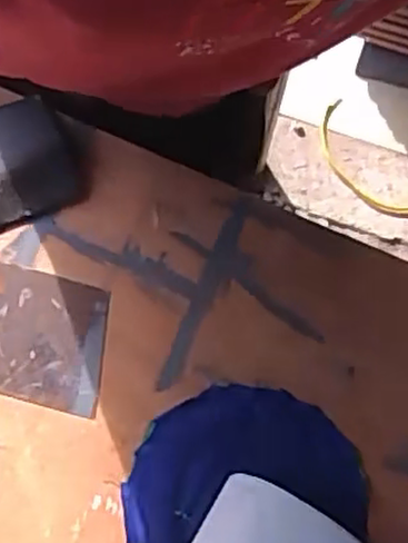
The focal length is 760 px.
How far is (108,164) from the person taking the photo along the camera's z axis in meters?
0.637

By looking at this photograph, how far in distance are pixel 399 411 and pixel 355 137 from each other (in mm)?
1026

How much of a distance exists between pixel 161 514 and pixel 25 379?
5.46 inches

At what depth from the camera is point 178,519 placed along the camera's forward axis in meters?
0.542

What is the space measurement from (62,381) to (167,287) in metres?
0.110

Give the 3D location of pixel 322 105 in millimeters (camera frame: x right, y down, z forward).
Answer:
(244, -341, 1541)

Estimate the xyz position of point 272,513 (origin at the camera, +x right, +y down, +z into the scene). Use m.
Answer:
(0.046, 0.162, 0.524)

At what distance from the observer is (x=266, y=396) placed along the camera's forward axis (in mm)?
586

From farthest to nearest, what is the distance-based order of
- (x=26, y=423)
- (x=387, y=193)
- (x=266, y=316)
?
(x=387, y=193), (x=266, y=316), (x=26, y=423)

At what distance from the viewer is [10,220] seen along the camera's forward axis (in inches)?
23.69

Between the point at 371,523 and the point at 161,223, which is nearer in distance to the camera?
the point at 371,523

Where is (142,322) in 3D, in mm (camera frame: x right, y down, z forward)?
(-48, 39, 596)

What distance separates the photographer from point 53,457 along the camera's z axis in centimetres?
55.1

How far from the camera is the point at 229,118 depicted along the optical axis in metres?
0.750

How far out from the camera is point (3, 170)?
0.606 m

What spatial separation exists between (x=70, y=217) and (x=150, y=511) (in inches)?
9.26

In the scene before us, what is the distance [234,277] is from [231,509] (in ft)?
0.591

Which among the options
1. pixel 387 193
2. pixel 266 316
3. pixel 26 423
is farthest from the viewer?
pixel 387 193

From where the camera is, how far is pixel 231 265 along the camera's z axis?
627 mm

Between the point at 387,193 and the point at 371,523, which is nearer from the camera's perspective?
the point at 371,523

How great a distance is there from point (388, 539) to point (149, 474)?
7.01 inches

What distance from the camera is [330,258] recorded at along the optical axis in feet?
2.123

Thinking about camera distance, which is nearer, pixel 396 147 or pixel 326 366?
pixel 326 366
